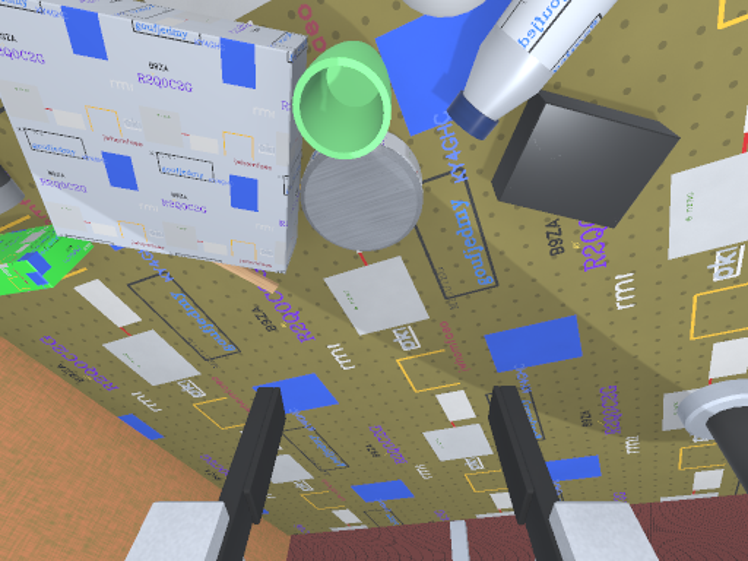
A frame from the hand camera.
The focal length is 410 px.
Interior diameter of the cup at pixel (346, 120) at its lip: 4.3 cm
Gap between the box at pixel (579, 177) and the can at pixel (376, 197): 5.0 cm
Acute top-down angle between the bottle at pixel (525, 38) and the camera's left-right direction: 58°
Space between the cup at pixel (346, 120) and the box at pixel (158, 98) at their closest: 0.7 cm
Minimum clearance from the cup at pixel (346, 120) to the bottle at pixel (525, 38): 3.7 cm
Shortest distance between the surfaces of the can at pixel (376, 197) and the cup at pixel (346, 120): 0.7 cm
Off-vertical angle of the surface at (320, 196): 90°
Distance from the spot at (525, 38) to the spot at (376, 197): 12.2 cm
